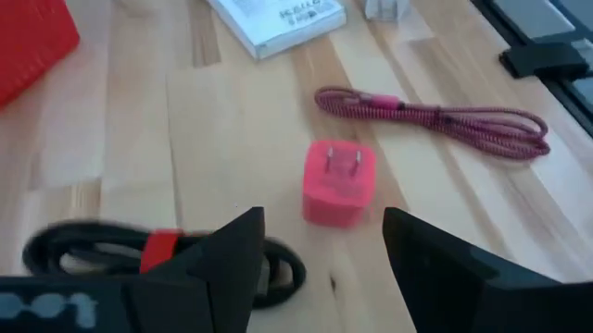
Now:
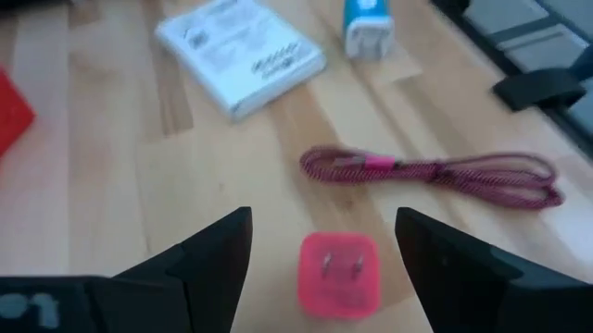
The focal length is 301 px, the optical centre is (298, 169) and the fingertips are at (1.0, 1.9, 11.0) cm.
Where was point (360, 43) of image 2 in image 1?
[379, 3]
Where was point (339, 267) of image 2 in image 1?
[341, 166]
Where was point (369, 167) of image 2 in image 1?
[374, 106]
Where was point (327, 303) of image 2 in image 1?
[329, 192]
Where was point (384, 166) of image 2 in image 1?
[388, 105]
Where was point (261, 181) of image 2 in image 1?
[277, 111]
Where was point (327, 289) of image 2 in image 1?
[329, 181]
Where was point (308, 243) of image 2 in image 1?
[314, 147]
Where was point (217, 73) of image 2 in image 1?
[245, 15]
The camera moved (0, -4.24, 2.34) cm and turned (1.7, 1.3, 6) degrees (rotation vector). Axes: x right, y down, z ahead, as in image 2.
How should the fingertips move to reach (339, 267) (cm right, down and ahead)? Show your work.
Match in image 1: (341, 166)
Lens distortion: small
Corrected for the turn = (341, 166) rotated by (-1.7, -1.3, -6) degrees = (334, 171)
Shift in y = 171 - 267 = -96 px
Pixels from centre = 171 - 169 = 2 px
Depth = (focal length · move down - pixels from centre · move ahead) / shift = (301 · (-4.24) - 2 · 2.34) / (-96) = (-1276.24 - 4.68) / (-96) = -1280.92 / (-96) = 13.3 cm
Right of the camera = (x - centre x) · depth / focal length = (339 - 298) · 13.3 / 301 = 1.8 cm
Down from the camera = (y - centre y) · depth / focal length = (267 - 169) · 13.3 / 301 = 4.3 cm
Offset = (right, down, depth) - fingertips = (1.8, 4.3, 13.3) - (1.0, 1.9, 11.0) = (0.8, 2.4, 2.3) cm
Between the fingers? no
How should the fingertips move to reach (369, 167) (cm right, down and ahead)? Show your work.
Match in image 1: (374, 106)
Lens distortion: small
Corrected for the turn = (374, 106) rotated by (-1.7, -1.3, -6) degrees = (360, 108)
Shift in y = 108 - 167 = -59 px
Pixels from centre = 108 - 169 = -61 px
Depth = (focal length · move down - pixels from centre · move ahead) / shift = (301 · (-4.24) - (-61) · 2.34) / (-59) = (-1276.24 - (-142.74)) / (-59) = -1133.5 / (-59) = 19.2 cm
Right of the camera = (x - centre x) · depth / focal length = (369 - 298) · 19.2 / 301 = 4.5 cm
Down from the camera = (y - centre y) · depth / focal length = (167 - 169) · 19.2 / 301 = -0.1 cm
Offset = (right, down, depth) - fingertips = (4.5, -0.1, 19.2) - (1.0, 1.9, 11.0) = (3.5, -2.0, 8.2) cm
Between the fingers? no
